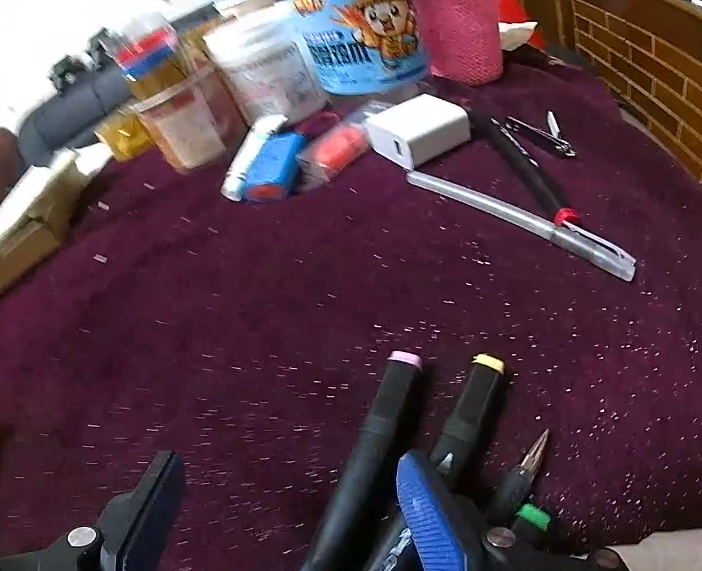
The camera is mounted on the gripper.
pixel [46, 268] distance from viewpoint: 31.6 cm.
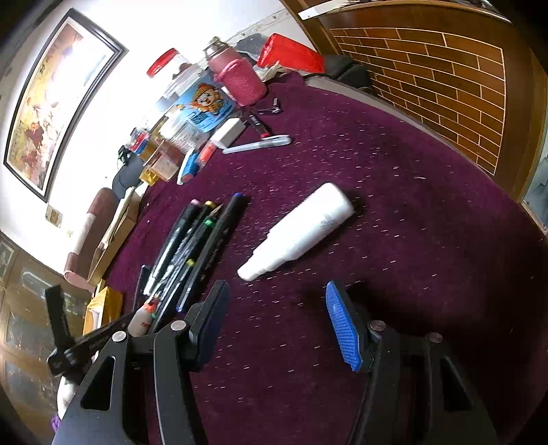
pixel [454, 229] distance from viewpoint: 9.5 cm.
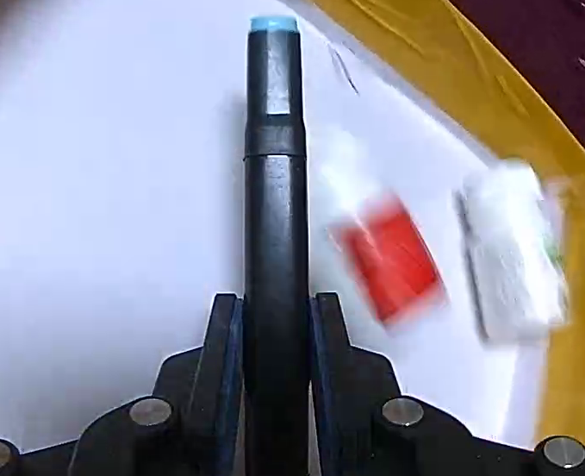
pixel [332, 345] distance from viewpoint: 10.6 cm.
